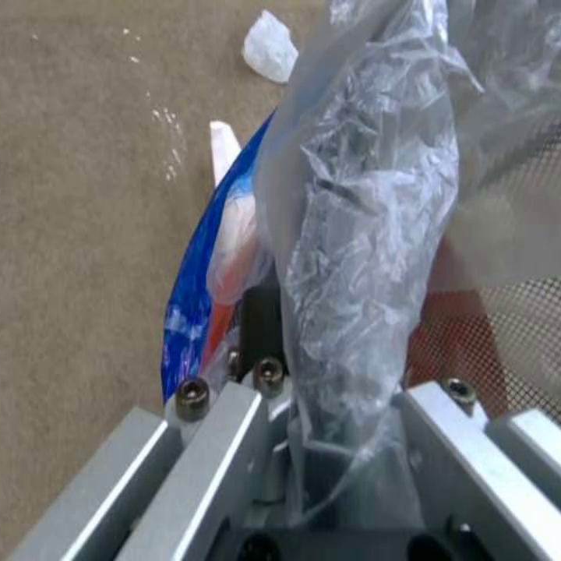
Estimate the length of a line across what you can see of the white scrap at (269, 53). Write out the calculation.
Actual size ≈ 8.0 cm
Opposite edges: (257, 72), (287, 27)
Size in pixels = √((287 − 257)² + (72 − 27)²) = 54 px
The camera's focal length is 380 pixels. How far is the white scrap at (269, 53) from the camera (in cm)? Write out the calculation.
Depth = focal length × actual size / size in pixels = 380 × 8.0 / 54 = 56.3 cm
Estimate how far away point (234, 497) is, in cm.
7.6
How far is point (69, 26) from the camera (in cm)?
47.1
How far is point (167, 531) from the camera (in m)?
0.061
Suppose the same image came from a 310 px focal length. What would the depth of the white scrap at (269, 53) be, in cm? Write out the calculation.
Depth = focal length × actual size / size in pixels = 310 × 8.0 / 54 = 45.9 cm
